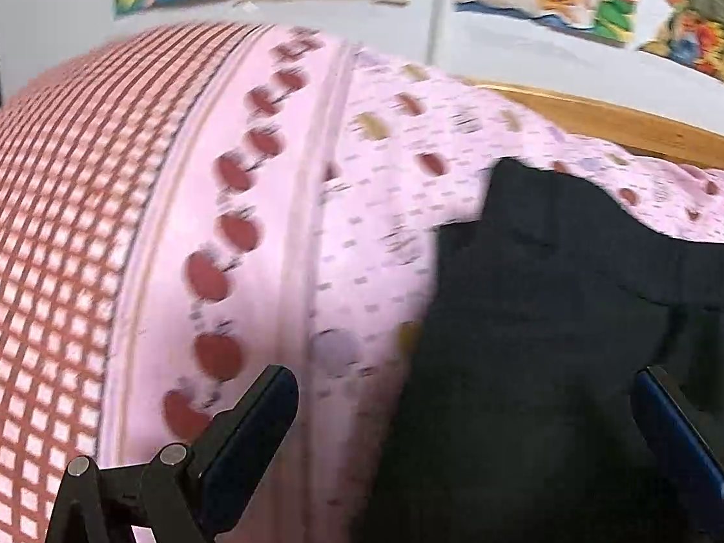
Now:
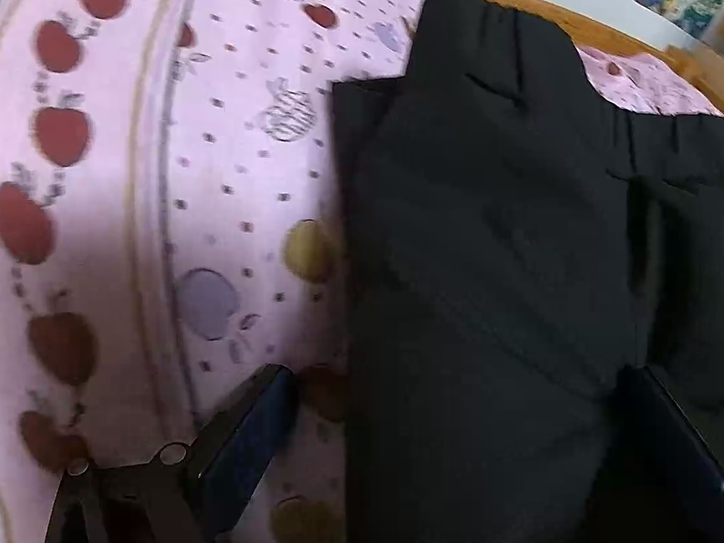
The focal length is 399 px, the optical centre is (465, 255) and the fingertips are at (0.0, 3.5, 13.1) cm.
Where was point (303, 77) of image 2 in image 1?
[416, 218]
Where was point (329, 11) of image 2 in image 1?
[439, 159]
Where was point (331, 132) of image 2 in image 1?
[434, 262]
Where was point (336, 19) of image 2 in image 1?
[445, 167]
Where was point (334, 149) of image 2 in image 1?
[435, 275]
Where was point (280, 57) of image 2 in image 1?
[400, 196]
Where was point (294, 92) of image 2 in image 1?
[408, 228]
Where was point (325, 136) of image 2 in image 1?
[429, 265]
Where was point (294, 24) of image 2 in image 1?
[411, 169]
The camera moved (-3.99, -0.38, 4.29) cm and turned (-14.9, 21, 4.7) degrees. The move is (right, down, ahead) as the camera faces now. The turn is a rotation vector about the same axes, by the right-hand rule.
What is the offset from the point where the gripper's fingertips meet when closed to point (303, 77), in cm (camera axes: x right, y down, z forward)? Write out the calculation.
Same point in image 1: (416, 218)
Lens distortion: too large to triangulate
Estimated depth ~ 12.2 cm
Right of the camera ~ -5.7 cm
Down from the camera ~ -6.2 cm
From the fingertips = (right, down, depth) - fingertips = (-5.7, -6.2, 12.2) - (0.0, 3.5, 13.1) = (-5.7, -9.7, -0.9) cm
Is that point where the fingertips would close? no
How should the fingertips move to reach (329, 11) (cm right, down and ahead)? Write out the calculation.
Same point in image 1: (439, 159)
Lens distortion: too large to triangulate
Estimated depth ~ 14.7 cm
Right of the camera ~ -6.1 cm
Down from the camera ~ -10.9 cm
From the fingertips = (right, down, depth) - fingertips = (-6.1, -10.9, 14.7) - (0.0, 3.5, 13.1) = (-6.1, -14.4, 1.6) cm
Is that point where the fingertips would close? no
